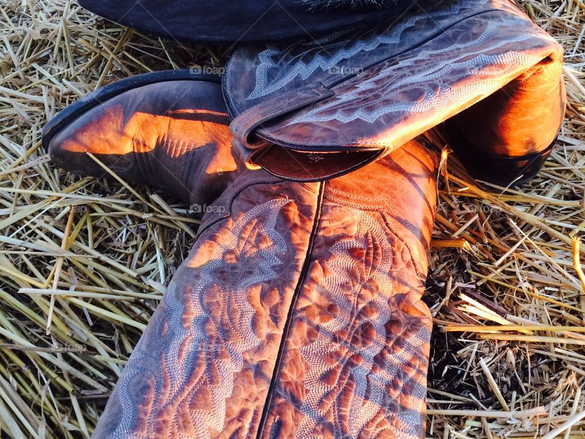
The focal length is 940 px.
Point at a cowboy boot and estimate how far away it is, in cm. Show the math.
Position in the image: (405, 91)
Edges: (230, 109), (562, 74)
Size in the image = √((562 - 230)² + (109 - 74)²) = 334 px
Physical size ≈ 24.2 cm
Depth = focal length × physical size / size in the image = 940 × 24.2 / 334 = 68.1 cm
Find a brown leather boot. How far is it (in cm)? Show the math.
Position in the image: (149, 133)
Edges: (45, 129), (230, 137)
Size in the image = √((230 - 45)² + (137 - 129)²) = 185 px
Physical size ≈ 15.0 cm
Depth = focal length × physical size / size in the image = 940 × 15.0 / 185 = 76.2 cm
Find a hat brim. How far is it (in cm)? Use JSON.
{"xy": [281, 5], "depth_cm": 72.8}
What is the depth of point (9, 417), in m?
0.646
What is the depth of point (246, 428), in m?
0.607
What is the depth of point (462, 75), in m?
0.641
